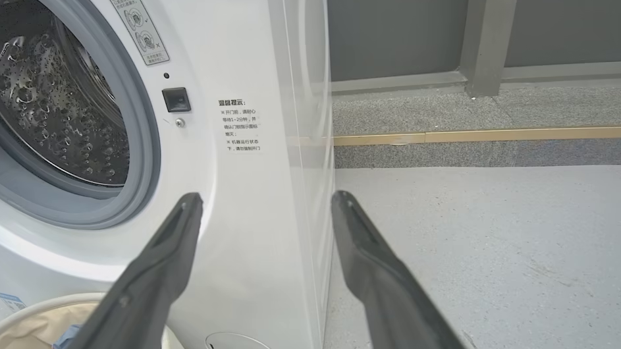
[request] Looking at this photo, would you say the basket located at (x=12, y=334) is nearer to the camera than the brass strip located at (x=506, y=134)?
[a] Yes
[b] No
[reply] a
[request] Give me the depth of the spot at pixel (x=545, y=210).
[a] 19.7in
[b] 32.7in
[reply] b
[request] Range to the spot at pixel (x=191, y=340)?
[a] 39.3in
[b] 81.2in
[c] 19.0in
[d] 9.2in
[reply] c
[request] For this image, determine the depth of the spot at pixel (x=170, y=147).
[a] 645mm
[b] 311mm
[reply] b
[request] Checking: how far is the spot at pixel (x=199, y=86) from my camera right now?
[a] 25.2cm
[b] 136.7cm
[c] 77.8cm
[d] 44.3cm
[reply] a
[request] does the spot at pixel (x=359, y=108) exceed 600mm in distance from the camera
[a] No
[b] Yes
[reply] b
